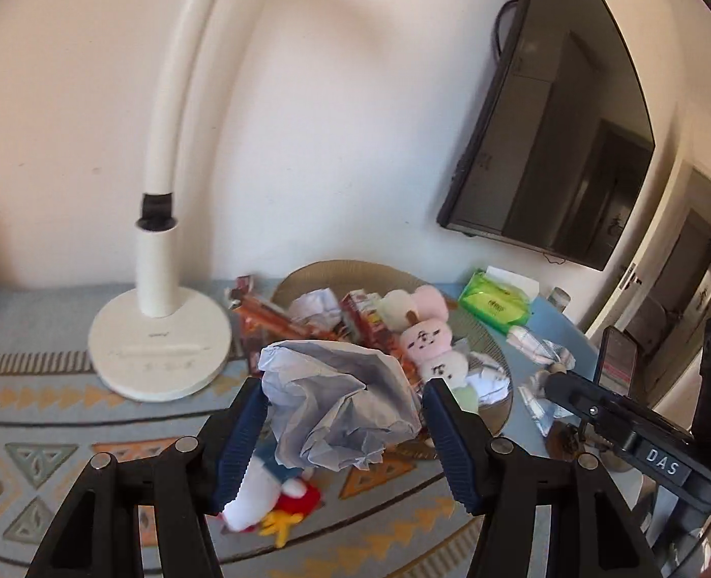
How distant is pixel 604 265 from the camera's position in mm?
843

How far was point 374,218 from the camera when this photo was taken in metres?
0.44

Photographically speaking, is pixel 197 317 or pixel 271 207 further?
pixel 271 207

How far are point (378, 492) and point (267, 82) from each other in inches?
16.00

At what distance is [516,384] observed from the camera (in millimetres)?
419

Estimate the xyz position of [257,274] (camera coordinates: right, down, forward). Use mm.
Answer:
(-131, -20, 406)

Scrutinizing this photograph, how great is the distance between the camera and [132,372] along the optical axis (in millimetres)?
217

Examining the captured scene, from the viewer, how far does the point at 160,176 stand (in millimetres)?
216

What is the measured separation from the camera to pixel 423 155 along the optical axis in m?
0.41

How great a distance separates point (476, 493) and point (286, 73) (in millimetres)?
361

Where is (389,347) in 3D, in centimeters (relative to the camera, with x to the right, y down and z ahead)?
(3.3, 5.5, 29.5)

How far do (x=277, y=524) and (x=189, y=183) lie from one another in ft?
1.09

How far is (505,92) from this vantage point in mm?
281

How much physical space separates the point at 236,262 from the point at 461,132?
37.3cm

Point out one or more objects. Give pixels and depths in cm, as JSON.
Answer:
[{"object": "white desk lamp", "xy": [163, 340], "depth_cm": 26.0}]

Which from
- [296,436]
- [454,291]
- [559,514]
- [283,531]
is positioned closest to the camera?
[559,514]

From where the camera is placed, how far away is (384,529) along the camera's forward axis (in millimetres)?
197

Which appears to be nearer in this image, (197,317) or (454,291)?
(197,317)
